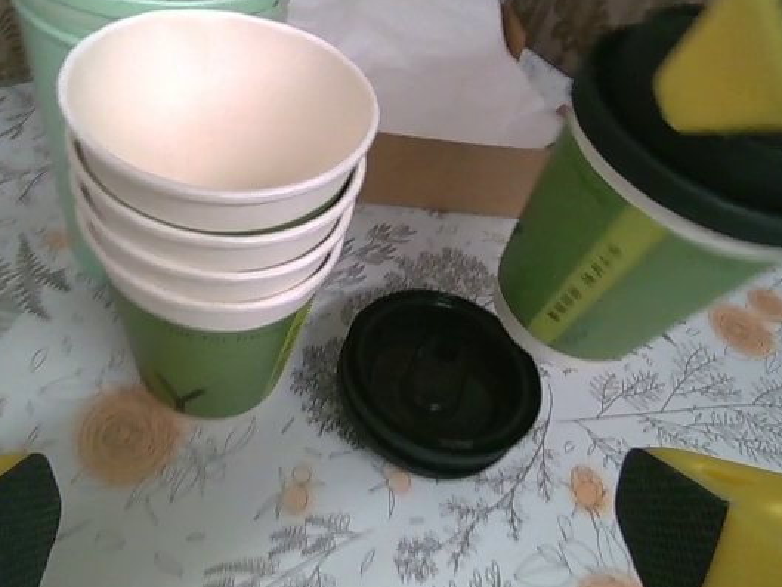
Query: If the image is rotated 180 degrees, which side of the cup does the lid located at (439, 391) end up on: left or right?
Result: right
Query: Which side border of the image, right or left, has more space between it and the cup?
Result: left
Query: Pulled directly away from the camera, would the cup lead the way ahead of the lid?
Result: no
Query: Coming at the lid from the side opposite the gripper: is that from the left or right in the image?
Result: right
